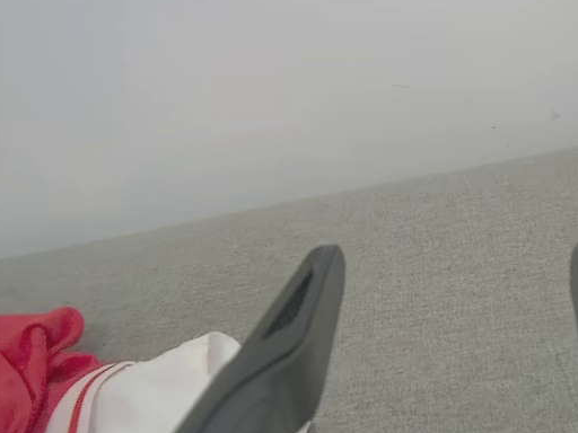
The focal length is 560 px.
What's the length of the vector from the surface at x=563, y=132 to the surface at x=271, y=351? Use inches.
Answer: The distance is about 21.0 inches.
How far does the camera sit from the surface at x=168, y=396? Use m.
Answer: 0.278 meters from the camera.
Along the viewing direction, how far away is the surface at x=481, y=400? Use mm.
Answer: It's roughly 235 millimeters from the lens.
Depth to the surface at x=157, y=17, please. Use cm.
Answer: Looks like 52.5 centimeters.
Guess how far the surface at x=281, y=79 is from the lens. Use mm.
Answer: 543 millimeters.
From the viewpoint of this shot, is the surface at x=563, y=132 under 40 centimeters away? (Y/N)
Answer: N.
